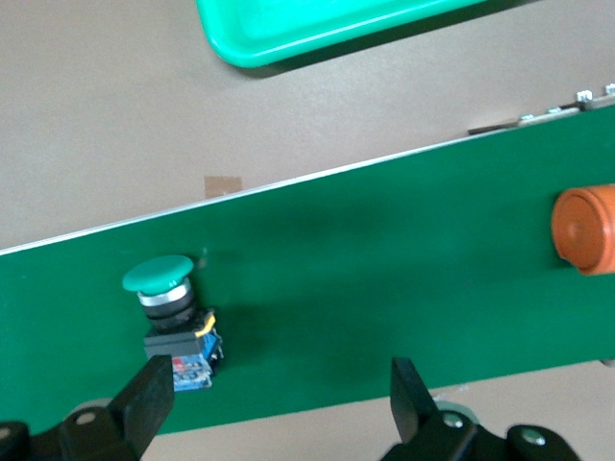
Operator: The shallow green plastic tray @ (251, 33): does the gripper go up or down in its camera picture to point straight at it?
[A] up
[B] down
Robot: A
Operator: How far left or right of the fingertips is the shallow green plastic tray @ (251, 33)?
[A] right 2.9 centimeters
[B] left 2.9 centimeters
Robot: B
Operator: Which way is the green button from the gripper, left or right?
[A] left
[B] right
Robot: A
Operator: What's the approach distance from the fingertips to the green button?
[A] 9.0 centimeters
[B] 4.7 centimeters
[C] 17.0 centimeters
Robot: B
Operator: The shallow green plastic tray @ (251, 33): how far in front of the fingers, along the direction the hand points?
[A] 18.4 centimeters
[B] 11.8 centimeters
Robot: B
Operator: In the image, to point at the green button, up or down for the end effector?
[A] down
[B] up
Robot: B
